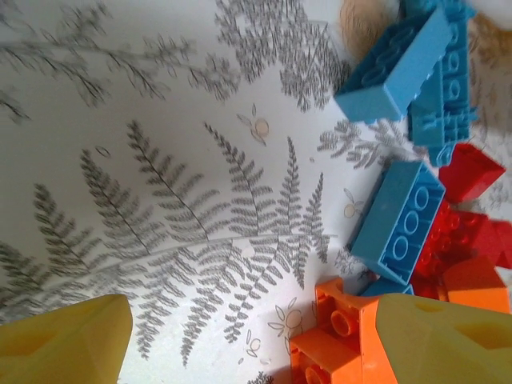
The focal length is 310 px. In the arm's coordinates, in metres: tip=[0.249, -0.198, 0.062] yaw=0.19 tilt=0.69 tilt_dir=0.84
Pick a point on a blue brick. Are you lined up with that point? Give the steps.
Blue brick: at (388, 243)
Where the gripper would land if lowered straight down: (202, 267)
Offset right in the picture: about 0.098 m
Offset up in the picture: about 0.002 m
Picture right, in the arm's axes = (cos(yaw), sin(yaw)) = (cos(0.19), sin(0.19)) = (0.982, 0.189)
Picture up, in the arm's axes = (-sin(yaw), cos(yaw)) = (-0.189, 0.982)
Move = offset right * picture right + offset up * picture up = 0.098 * (0.982, 0.189) + 0.002 * (-0.189, 0.982) = (0.096, 0.020) m
Target = tip + move = (0.249, -0.198) + (0.096, 0.020) = (0.345, -0.178) m
Length of the move = sqrt(0.096^2 + 0.020^2) = 0.098 m
Lined up (within 0.02 m)? 0.098 >= 0.02, so no
